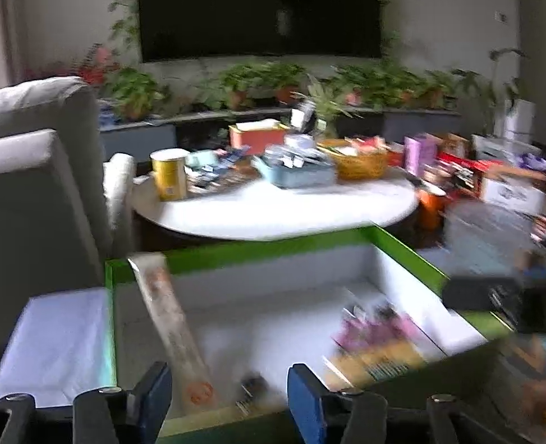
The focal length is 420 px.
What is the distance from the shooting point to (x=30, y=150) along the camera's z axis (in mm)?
468

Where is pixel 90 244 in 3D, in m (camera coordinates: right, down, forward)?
(-0.304, 0.033, 0.659)

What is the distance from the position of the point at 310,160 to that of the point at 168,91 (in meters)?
1.66

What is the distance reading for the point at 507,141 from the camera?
114.86 inches

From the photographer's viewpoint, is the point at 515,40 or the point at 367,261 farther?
the point at 515,40

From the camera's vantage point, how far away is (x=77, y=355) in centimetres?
34.2

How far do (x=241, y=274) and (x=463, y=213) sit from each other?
0.767 feet

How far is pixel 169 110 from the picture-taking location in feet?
8.13

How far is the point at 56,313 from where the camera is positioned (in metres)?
0.40

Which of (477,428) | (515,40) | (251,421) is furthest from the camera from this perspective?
(515,40)

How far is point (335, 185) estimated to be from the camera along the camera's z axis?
1102 millimetres

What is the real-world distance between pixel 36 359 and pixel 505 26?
391.9cm

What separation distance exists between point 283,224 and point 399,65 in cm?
245.7

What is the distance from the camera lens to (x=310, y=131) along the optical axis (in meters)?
1.44

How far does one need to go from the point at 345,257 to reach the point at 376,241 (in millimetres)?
38

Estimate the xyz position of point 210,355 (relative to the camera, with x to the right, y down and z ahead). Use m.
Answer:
(-0.054, 0.115, 0.351)

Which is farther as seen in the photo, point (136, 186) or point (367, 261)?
point (136, 186)

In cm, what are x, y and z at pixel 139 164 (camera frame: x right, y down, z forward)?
(-75.7, -34.1, 232.3)

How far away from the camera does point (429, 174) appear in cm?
112.9

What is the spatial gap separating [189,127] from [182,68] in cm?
42.4

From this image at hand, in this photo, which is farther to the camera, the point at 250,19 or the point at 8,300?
the point at 250,19

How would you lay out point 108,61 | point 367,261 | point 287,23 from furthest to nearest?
point 287,23 > point 108,61 > point 367,261

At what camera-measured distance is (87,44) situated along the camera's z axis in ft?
7.34
